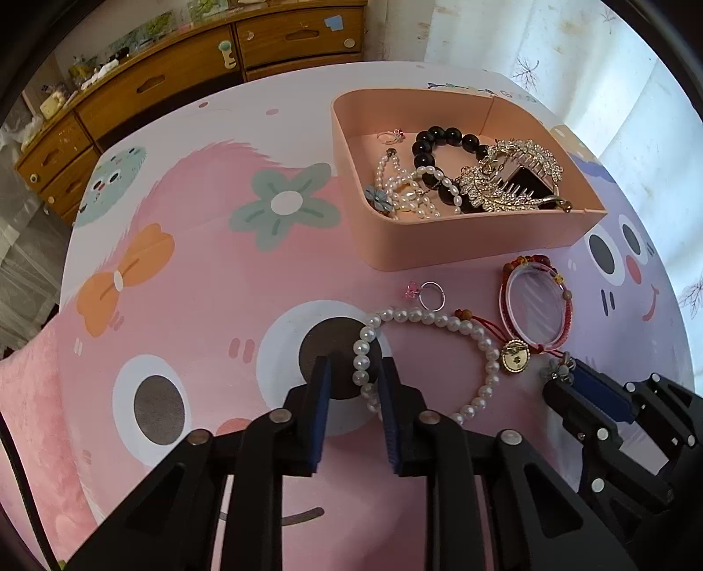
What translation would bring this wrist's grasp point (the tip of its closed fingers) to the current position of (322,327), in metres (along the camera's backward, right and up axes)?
(-0.007, -0.014, 0.020)

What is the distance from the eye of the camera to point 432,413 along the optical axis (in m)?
0.077

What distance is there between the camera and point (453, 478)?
0.051m

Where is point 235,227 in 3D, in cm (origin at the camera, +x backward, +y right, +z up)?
(-15.9, -7.4, 4.5)

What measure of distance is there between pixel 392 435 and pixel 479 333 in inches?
3.30

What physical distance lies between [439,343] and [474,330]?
0.021m

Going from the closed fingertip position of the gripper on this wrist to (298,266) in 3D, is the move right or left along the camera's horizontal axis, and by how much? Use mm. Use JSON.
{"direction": "left", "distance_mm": 29}

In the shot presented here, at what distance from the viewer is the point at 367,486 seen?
0.109 metres

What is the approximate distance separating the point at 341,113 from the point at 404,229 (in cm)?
11.3

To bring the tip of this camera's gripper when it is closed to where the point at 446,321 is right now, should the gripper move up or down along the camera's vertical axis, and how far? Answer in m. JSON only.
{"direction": "up", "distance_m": 0.022}

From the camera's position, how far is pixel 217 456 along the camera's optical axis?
0.062m

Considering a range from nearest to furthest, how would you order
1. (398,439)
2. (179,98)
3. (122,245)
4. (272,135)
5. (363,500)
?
(398,439) → (363,500) → (122,245) → (272,135) → (179,98)

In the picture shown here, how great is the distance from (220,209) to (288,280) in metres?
0.077

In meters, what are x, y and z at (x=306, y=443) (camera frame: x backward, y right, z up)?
(-0.068, -0.012, -0.041)

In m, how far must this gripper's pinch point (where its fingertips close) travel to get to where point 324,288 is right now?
0.045

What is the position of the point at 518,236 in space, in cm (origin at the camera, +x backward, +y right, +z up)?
(-13.6, 10.0, 3.6)

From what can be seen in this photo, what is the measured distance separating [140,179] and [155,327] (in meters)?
0.161

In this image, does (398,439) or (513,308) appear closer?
(398,439)

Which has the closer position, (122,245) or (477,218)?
(477,218)

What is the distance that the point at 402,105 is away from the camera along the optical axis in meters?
0.167

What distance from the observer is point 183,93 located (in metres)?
0.465

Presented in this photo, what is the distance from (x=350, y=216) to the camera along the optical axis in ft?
0.502

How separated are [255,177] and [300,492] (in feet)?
0.660

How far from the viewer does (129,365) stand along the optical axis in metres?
0.125

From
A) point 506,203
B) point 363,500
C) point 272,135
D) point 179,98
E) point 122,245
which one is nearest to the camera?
point 363,500

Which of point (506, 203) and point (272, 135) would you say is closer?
point (506, 203)

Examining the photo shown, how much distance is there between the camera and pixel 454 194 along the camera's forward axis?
0.497ft
